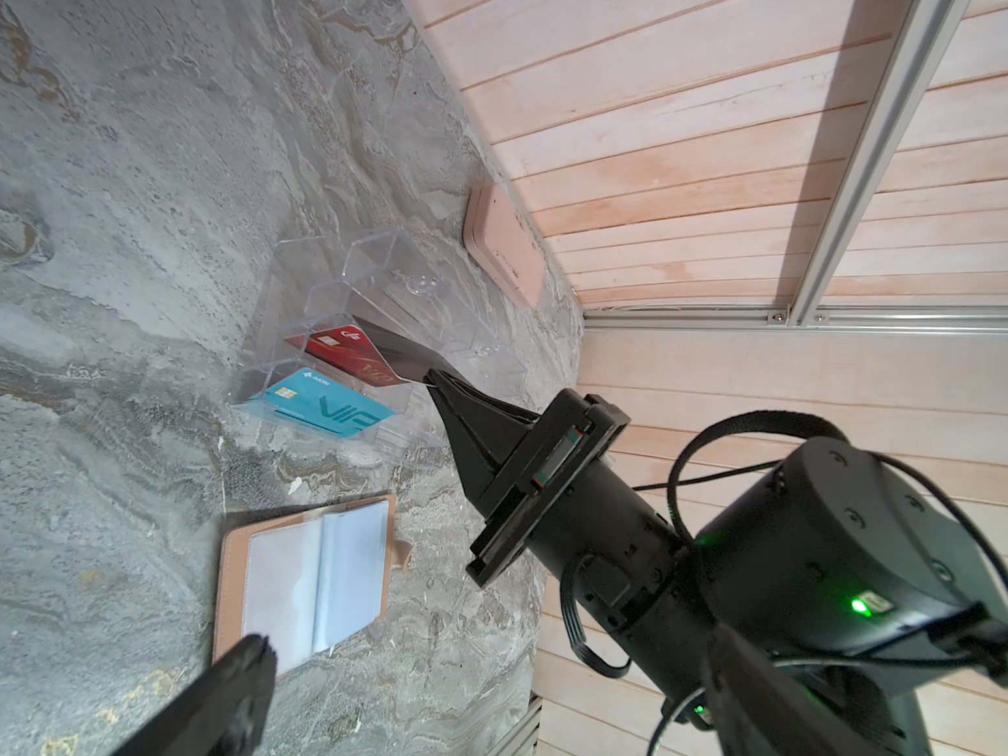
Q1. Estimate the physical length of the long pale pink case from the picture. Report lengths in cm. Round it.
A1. 16cm

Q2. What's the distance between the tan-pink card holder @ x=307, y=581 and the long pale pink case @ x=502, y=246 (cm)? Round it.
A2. 35cm

